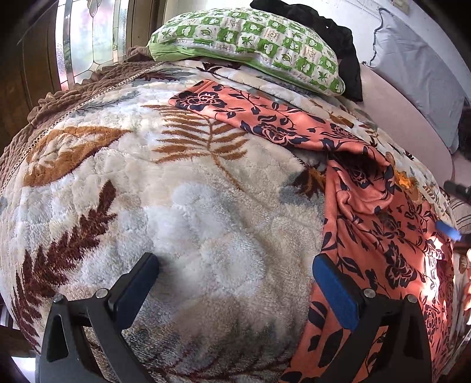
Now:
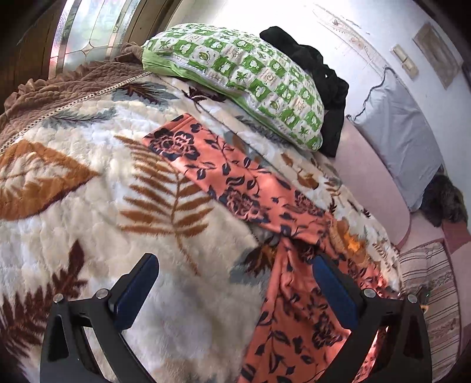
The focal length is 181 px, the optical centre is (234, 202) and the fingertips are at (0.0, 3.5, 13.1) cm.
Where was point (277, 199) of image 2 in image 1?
[314, 129]
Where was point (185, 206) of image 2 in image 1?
[221, 139]
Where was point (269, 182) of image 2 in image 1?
[302, 118]
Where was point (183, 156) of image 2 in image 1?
[211, 105]
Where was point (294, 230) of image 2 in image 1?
[337, 142]
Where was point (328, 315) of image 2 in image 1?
[397, 246]
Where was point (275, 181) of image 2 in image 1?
[307, 117]
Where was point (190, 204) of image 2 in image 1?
[225, 138]
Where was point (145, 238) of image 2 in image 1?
[180, 162]
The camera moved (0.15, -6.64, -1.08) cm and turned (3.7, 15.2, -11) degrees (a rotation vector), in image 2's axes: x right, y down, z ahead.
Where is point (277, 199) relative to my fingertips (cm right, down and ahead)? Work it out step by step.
In image 1: (314, 129)
Lens distortion: too large to triangulate
Depth by eye: about 26.6 cm
Right of the camera: about 6.5 cm
Down from the camera: about -0.4 cm
From the fingertips = (right, down, depth) - fingertips = (6.5, -0.4, 26.6) - (0.0, 3.5, 13.1) = (6.5, -3.9, 13.5) cm
Between the fingers? no
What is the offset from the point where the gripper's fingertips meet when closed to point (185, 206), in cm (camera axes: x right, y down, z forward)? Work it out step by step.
In image 1: (221, 139)
Lens distortion: small
Without the rotation = (221, 139) rotated by (-3.7, -15.2, 11) degrees = (184, 143)
Disparity in y = 143 - 206 = -63 px
Pixels from centre = 143 - 202 = -59 px
Depth = (focal length * move down - pixels from centre * move ahead) / disparity = (181 * (-6.64) - (-59) * (-1.08)) / (-63) = (-1201.84 - 63.72) / (-63) = -1265.56 / (-63) = 20.1 cm
Right of the camera = (x - centre x) * depth / focal length = (185 - 234) * 20.1 / 181 = -5.4 cm
Down from the camera = (y - centre y) * depth / focal length = (206 - 202) * 20.1 / 181 = 0.4 cm
From the fingertips = (right, down, depth) - fingertips = (-5.4, 0.4, 20.1) - (0.0, 3.5, 13.1) = (-5.4, -3.1, 7.0) cm
Between the fingers? no
